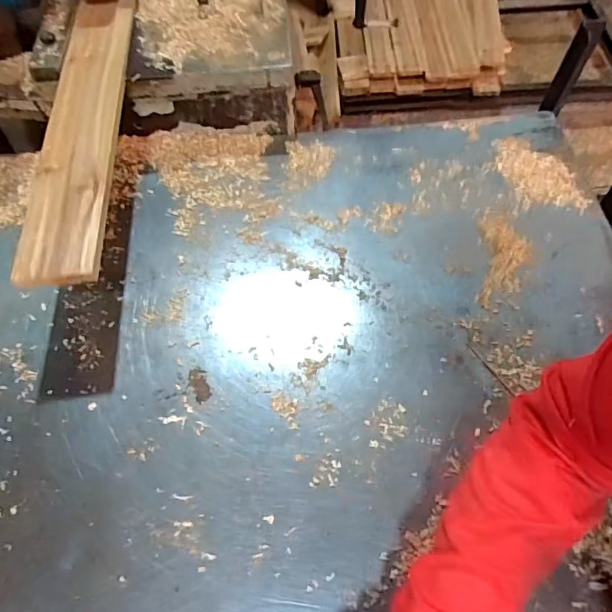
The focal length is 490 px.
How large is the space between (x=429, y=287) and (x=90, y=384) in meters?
0.404

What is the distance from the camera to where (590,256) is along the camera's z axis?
609 millimetres

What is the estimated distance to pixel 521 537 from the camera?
31.7 centimetres

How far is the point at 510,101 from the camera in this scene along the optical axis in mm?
1721

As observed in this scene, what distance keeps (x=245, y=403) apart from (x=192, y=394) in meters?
0.059

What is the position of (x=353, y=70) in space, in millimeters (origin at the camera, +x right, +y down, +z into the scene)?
(151, -754, 1639)

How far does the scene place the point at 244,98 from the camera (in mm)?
700

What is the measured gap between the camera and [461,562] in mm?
318

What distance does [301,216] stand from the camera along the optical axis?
663 mm

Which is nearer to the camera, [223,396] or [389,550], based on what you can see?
[389,550]

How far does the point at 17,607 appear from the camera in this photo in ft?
1.352

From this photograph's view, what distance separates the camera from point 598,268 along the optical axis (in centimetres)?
59.5

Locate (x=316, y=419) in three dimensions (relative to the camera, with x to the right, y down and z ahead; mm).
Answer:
(11, 119, 503)

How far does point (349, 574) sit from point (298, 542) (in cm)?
5.3

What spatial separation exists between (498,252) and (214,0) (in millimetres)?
531

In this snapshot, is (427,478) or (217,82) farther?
(217,82)

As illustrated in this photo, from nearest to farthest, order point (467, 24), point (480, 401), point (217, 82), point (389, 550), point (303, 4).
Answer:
point (389, 550)
point (480, 401)
point (217, 82)
point (467, 24)
point (303, 4)

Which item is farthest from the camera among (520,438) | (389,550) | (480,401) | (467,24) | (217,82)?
(467,24)

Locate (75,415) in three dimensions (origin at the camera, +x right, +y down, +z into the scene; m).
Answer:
(-0.245, 0.117, 0.507)

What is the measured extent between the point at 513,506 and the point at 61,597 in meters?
0.389

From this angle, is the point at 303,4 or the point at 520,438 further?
the point at 303,4

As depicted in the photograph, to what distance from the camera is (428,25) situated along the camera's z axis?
1681mm

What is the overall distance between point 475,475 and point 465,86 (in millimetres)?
1583
